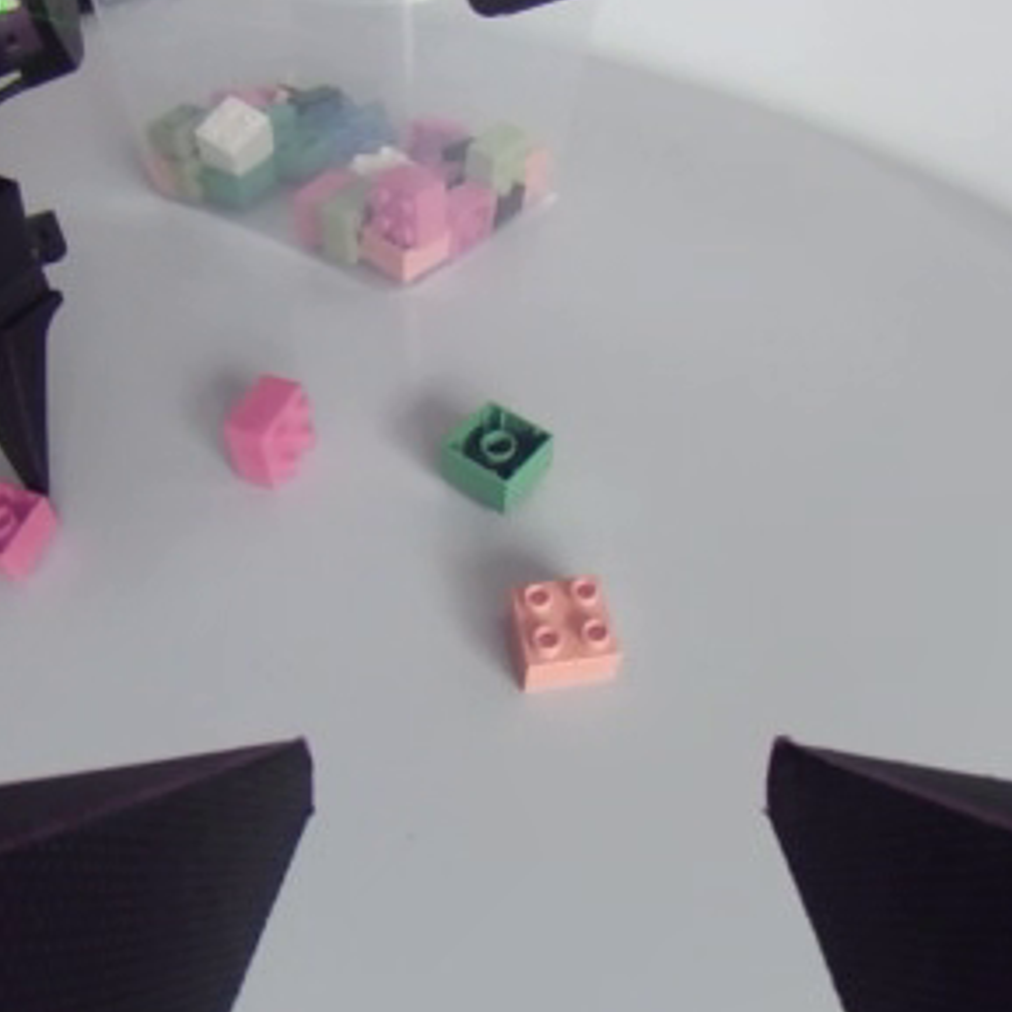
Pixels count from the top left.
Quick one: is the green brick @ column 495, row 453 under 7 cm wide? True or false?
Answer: true
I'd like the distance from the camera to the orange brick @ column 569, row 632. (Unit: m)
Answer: about 0.260 m
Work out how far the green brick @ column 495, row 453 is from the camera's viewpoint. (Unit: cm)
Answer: about 30.7 cm
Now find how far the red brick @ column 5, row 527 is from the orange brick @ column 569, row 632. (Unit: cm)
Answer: about 22.3 cm
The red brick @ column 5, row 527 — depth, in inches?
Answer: about 10.3 in
